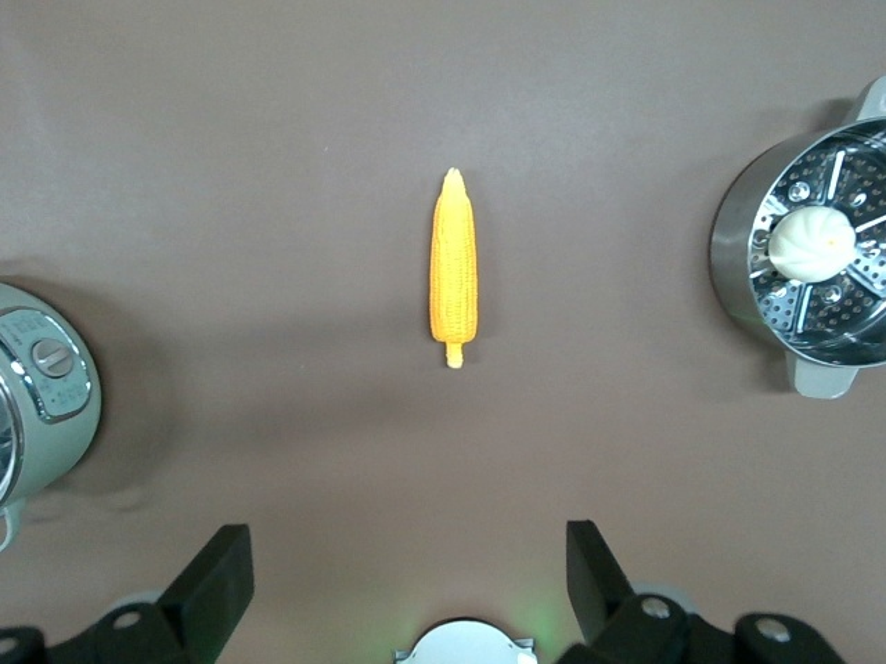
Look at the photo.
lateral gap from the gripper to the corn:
Right by 0.021 m.
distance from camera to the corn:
0.537 m.
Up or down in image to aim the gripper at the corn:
Up.
